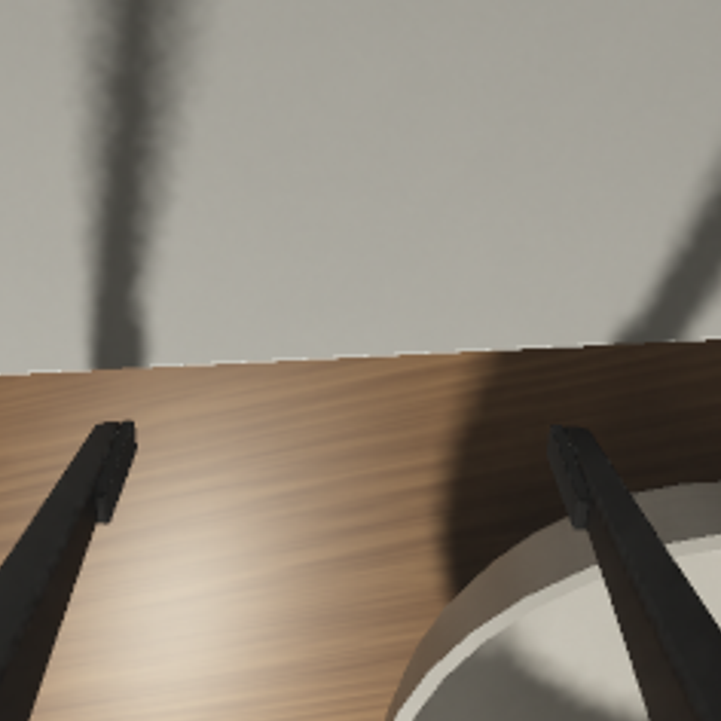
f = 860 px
- What's the range from the camera to pixel (413,389), in m? Digits only.
= 0.169
- Compute the depth of pixel (465,389) in camera coordinates. I need it in m. Digits only.
= 0.169
- What is the distance between the camera and pixel (340,530), in m? Digits only.
= 0.188
- Tell me the distance between pixel (465,389) and pixel (413,389). I need it in m. Digits only.
= 0.010
- Tell me how far into the scene pixel (380,496) sits, measured from the camera. I need it in m. Digits only.
= 0.183
- What's the z-distance of pixel (310,487) from the camera, in m? Digits only.
= 0.182
- Straight-line distance, pixel (340,530) to pixel (380,496), in m? Digits only.
= 0.012
